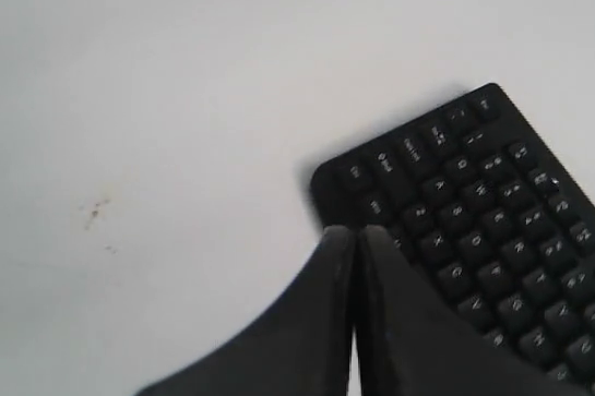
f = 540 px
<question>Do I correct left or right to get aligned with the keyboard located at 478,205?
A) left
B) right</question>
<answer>B) right</answer>
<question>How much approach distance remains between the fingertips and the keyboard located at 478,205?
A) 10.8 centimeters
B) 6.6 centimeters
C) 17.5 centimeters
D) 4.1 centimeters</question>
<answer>C) 17.5 centimeters</answer>
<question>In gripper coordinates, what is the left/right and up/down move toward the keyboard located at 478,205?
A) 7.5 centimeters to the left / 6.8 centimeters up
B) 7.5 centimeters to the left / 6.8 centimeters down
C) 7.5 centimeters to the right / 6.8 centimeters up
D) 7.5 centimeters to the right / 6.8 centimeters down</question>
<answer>D) 7.5 centimeters to the right / 6.8 centimeters down</answer>
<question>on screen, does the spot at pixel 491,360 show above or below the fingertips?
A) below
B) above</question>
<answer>A) below</answer>
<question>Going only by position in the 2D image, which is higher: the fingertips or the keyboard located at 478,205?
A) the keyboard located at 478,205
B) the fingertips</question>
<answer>A) the keyboard located at 478,205</answer>
